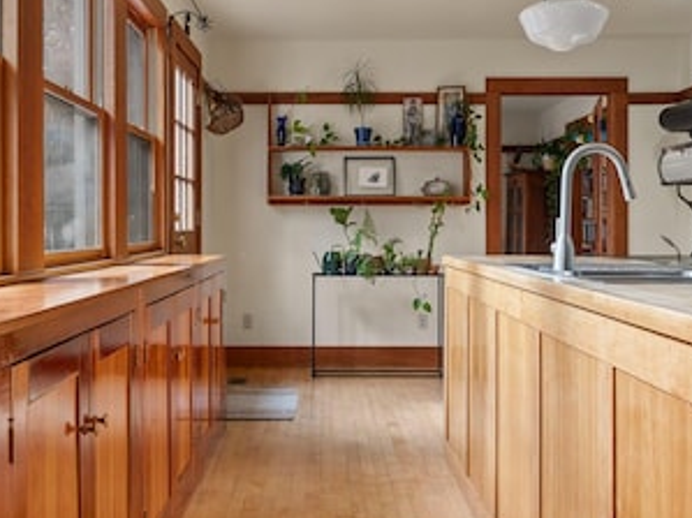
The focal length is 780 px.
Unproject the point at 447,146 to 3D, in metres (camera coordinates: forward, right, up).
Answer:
(5.92, 0.77, 0.86)

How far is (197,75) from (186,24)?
0.71 meters

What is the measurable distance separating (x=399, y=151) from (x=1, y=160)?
4.07 meters

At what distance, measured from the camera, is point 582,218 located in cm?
849

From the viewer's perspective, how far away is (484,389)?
281 cm

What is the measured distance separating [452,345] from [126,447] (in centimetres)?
185

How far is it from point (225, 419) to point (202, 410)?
0.93m

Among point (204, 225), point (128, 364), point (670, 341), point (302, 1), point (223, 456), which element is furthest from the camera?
point (204, 225)

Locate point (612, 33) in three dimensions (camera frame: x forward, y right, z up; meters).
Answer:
(5.97, 2.03, 1.73)

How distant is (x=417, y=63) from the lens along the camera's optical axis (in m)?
6.06

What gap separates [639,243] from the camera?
20.2 ft

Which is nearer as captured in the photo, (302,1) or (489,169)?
(302,1)

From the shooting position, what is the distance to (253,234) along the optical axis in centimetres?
609

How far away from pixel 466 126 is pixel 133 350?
4267 millimetres

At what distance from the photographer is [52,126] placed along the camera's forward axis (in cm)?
281

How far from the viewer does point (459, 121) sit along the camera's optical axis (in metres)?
5.94

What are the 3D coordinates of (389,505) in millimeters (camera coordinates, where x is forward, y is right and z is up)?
(3130, 170, -969)

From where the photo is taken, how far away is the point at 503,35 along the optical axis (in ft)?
19.4

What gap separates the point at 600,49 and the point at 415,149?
1666mm

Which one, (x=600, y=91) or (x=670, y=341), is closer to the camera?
(x=670, y=341)

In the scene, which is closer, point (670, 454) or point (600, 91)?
point (670, 454)

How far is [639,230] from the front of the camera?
243 inches

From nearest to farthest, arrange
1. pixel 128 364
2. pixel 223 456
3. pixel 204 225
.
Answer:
pixel 128 364
pixel 223 456
pixel 204 225
